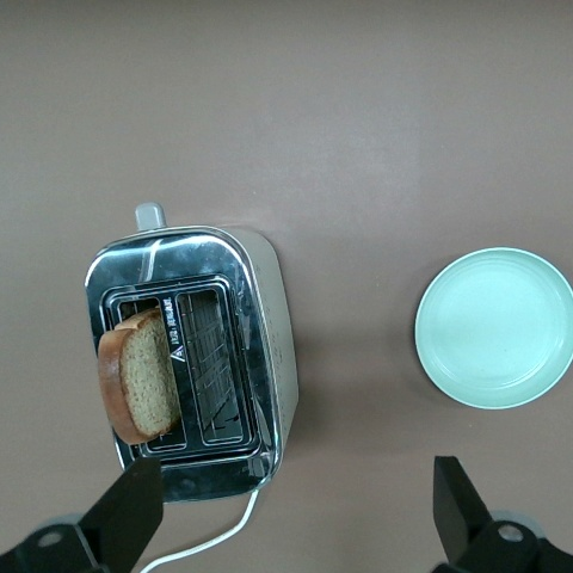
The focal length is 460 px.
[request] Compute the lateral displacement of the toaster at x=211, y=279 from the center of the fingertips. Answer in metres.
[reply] left by 0.089
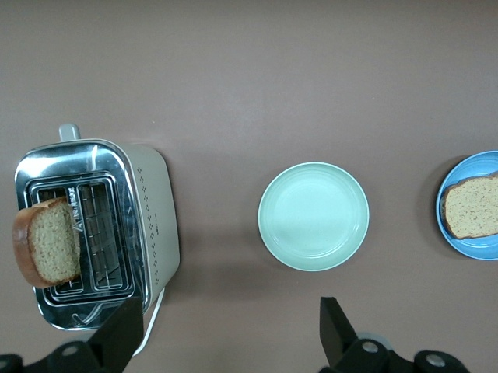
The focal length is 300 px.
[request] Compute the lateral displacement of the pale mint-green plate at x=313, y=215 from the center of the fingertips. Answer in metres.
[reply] right by 0.124
